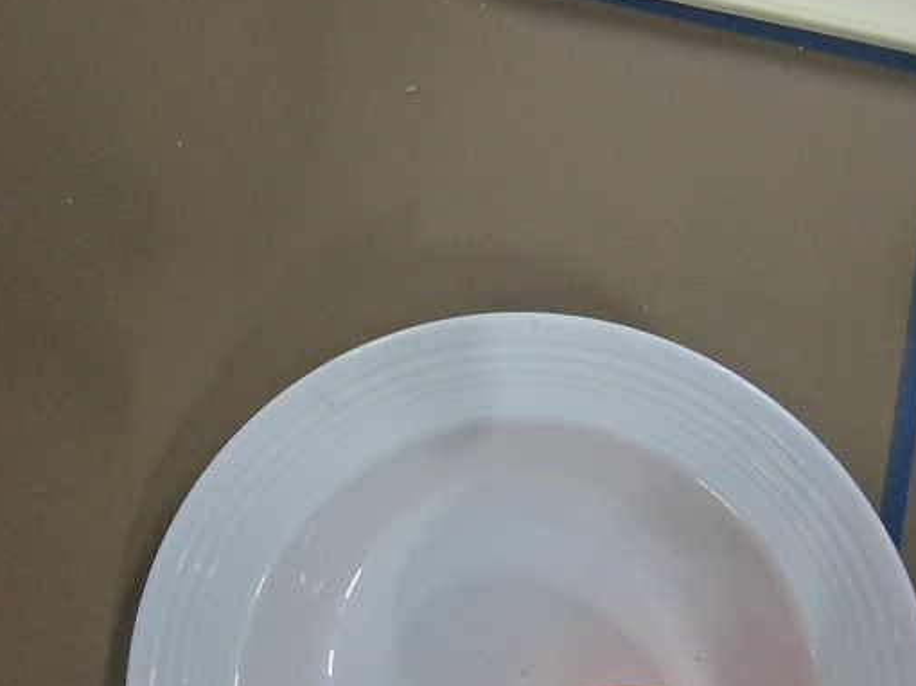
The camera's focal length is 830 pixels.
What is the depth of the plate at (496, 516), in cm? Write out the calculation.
Physical size ≈ 22.7 cm
Edges: (167, 532), (882, 532)
Size in the image = 882 - 167 = 715 px
Depth = focal length · physical size / size in the image = 830 · 22.7 / 715 = 26.4 cm
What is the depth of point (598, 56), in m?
0.289
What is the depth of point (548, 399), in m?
0.259
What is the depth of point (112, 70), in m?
0.262
